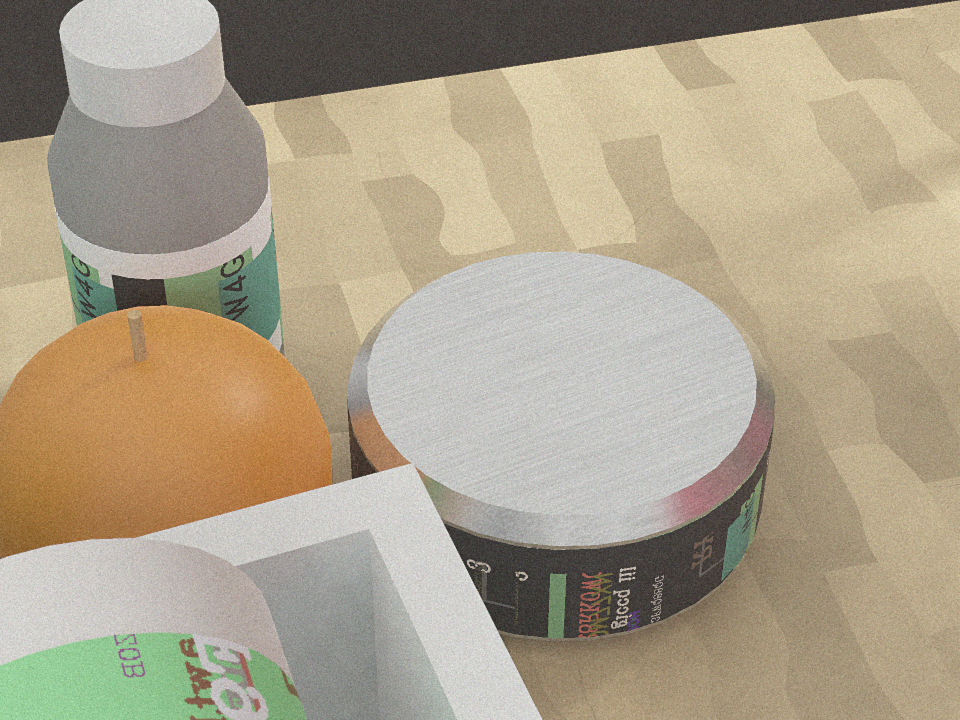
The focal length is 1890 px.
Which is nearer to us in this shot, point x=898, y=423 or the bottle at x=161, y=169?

The bottle at x=161, y=169

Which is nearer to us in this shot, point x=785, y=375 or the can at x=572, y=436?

The can at x=572, y=436

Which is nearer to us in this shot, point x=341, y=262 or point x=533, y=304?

Point x=533, y=304

